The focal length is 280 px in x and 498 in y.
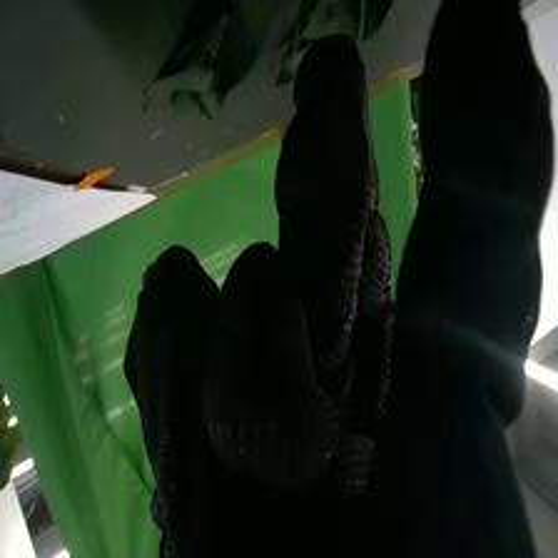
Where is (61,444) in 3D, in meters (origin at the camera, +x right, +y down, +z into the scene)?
(-0.891, 0.381, 1.125)

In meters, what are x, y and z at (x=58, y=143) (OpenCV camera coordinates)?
(-0.080, -0.027, 0.100)

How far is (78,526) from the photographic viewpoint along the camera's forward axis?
1.139m

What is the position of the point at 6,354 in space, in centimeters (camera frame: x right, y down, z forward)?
(-104.4, 16.6, 105.9)

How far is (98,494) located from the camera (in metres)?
1.164

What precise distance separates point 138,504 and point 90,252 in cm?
61.6

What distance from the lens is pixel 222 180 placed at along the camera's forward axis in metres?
1.191

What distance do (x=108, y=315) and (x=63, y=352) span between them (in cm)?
18.1

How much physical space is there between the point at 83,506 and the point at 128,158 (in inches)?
53.78

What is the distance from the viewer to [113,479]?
116.5 centimetres

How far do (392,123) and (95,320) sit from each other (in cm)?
142.3

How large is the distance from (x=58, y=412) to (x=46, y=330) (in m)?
0.192

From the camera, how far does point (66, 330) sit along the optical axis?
110.8 cm

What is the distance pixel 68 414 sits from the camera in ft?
3.700

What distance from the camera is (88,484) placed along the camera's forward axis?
1.157 metres

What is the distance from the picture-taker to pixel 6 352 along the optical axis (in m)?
1.059

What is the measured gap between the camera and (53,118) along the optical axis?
8.7 cm

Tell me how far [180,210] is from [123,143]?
110.6cm
